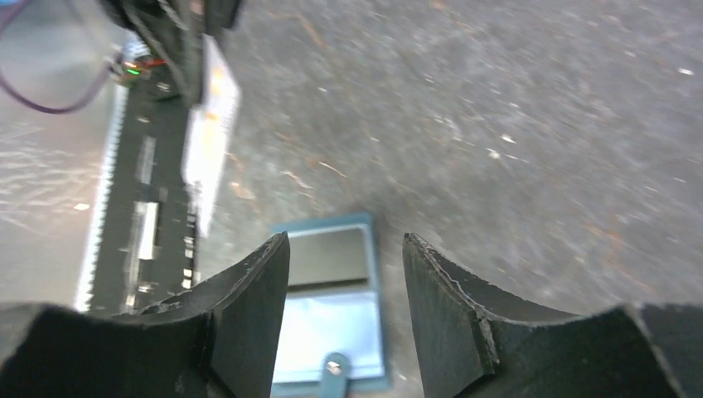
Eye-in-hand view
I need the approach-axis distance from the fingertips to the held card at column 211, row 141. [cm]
4.2 cm
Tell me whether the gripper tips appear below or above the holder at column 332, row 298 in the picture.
above
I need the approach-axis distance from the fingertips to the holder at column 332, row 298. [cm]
5.7 cm
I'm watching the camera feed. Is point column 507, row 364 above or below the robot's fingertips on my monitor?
below
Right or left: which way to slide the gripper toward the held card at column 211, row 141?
left
